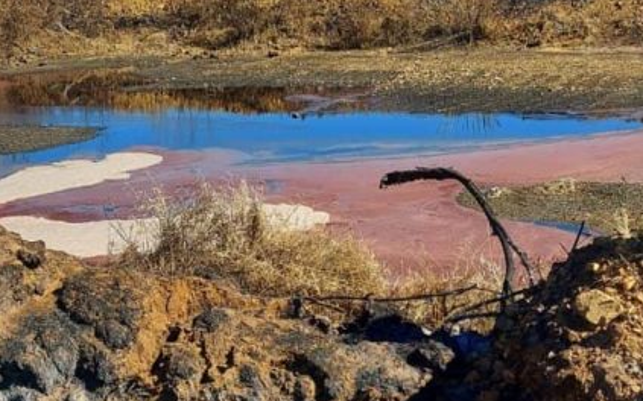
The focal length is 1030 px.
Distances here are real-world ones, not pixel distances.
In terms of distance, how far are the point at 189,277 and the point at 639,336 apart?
2594mm

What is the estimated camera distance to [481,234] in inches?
430

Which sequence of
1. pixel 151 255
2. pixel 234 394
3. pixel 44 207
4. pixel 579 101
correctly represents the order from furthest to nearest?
pixel 579 101
pixel 44 207
pixel 151 255
pixel 234 394

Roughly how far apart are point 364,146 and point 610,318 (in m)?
12.6

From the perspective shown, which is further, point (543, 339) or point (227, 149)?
point (227, 149)

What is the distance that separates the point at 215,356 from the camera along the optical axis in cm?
510

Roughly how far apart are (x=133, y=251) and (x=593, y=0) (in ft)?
101

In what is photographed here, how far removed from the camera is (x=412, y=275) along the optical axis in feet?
27.9

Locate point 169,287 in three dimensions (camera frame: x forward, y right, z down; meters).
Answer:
(5.69, -0.84, 0.49)

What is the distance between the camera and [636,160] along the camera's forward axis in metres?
15.1

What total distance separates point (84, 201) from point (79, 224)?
1398 millimetres

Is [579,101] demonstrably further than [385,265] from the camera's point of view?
Yes

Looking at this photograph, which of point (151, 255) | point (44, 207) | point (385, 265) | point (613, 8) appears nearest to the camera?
point (151, 255)

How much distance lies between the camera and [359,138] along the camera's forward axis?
59.8ft

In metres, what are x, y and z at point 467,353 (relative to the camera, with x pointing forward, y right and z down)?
(5.50, 0.76, 0.80)

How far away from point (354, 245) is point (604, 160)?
25.9 ft

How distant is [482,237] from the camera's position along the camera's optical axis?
10756 millimetres

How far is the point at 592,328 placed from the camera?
16.0ft

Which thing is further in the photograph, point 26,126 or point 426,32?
point 426,32

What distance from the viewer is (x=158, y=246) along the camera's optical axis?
7.79m

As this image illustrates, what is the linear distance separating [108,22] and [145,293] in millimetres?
36497

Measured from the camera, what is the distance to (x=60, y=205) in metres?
13.2

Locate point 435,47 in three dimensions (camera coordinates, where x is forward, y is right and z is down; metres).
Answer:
(33.43, 3.61, -4.86)
